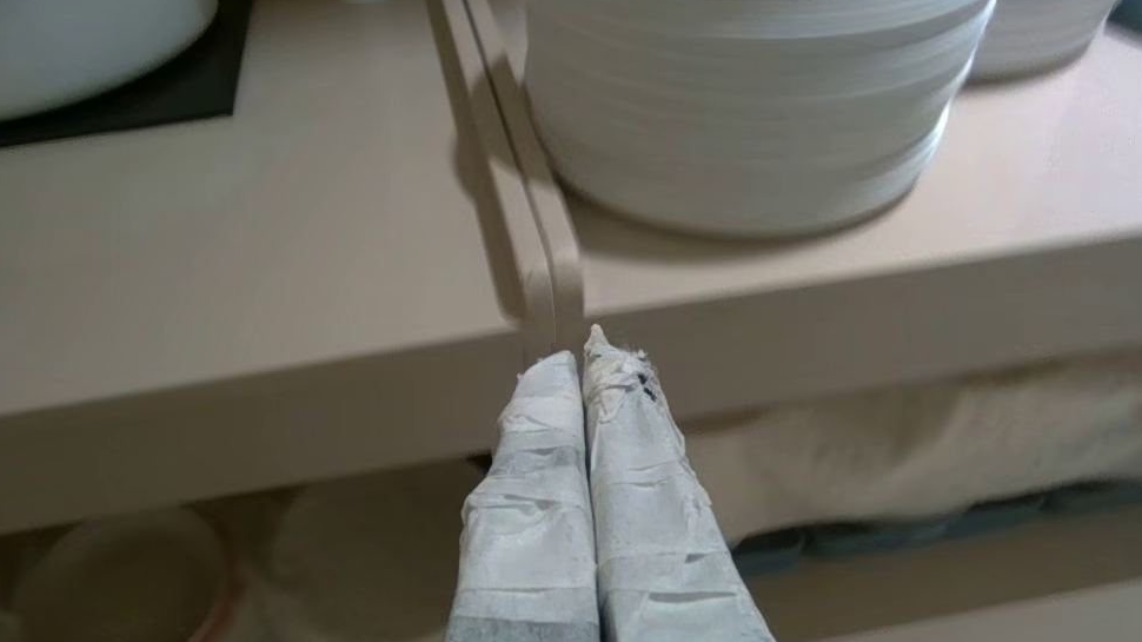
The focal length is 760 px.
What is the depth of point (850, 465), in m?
0.668
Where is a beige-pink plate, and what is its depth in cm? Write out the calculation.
Location: (120, 596)
Endpoints: (18, 620), (239, 575)
Size in the image = sqrt((239 - 18)^2 + (620 - 575)^2) = 226 px
Physical size ≈ 21.0 cm
Depth = focal length * physical size / size in the image = 760 * 21.0 / 226 = 70.6 cm
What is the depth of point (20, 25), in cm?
50.3
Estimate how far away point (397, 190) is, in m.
0.455
